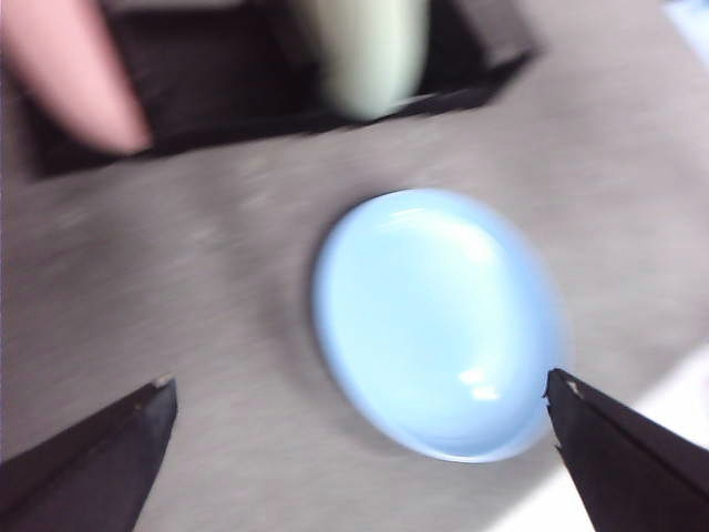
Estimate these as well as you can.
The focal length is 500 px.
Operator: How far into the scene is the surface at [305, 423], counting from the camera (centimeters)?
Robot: 32.0
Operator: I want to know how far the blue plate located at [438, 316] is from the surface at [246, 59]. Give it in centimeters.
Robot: 25.5
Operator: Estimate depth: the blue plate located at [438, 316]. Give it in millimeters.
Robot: 389
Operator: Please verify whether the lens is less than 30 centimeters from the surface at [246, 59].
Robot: No.
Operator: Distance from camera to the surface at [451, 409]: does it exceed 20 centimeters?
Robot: Yes.
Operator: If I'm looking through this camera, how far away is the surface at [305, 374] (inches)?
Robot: 13.1
